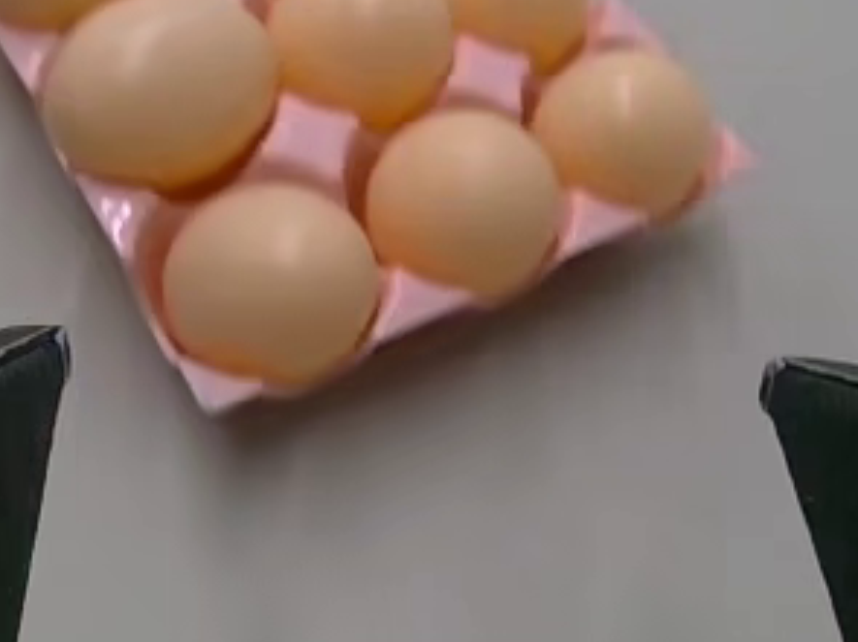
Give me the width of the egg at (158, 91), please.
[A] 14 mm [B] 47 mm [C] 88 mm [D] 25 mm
[B]
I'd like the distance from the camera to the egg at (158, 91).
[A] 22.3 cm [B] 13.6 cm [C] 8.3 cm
[A]
